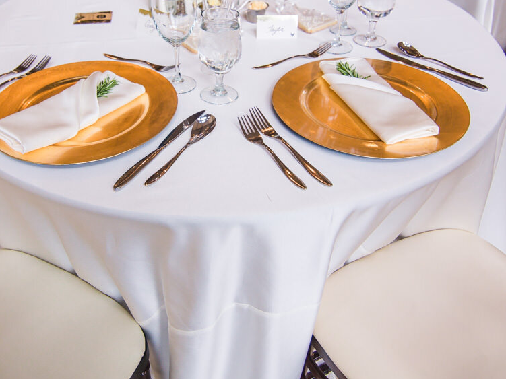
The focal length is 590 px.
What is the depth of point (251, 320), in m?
0.942
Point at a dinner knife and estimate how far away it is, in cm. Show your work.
Pixel: (434, 70)
Opposite edges: (377, 50), (488, 89)
Size in pixels = sqrt((488 - 377)**2 + (89 - 50)**2) = 118 px
True size ~ 21.4 cm
Distance = focal length * true size / size in pixels = 590 * 21.4 / 118 = 107.0 cm
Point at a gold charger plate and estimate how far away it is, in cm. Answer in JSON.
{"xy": [103, 129], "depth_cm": 95.7}
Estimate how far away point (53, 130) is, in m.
0.924
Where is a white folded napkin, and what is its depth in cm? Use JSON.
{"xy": [64, 112], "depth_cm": 95.8}
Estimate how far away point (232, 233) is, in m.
0.826
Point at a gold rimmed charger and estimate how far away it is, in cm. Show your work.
Pixel: (349, 128)
Opposite edges: (272, 104), (470, 118)
Size in pixels = sqrt((470 - 272)**2 + (118 - 104)**2) = 198 px
True size ~ 33.3 cm
Distance = focal length * true size / size in pixels = 590 * 33.3 / 198 = 99.2 cm
